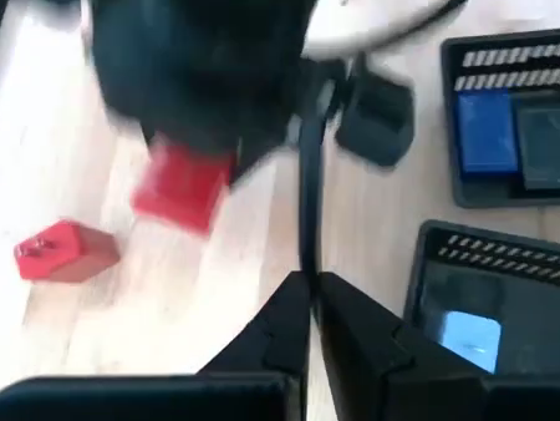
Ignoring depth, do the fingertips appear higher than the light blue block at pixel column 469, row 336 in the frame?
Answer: yes
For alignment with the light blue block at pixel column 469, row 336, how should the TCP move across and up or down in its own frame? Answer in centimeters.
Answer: right by 9.5 cm, down by 8.0 cm
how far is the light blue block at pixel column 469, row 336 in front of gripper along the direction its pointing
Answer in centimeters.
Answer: 8.4 cm
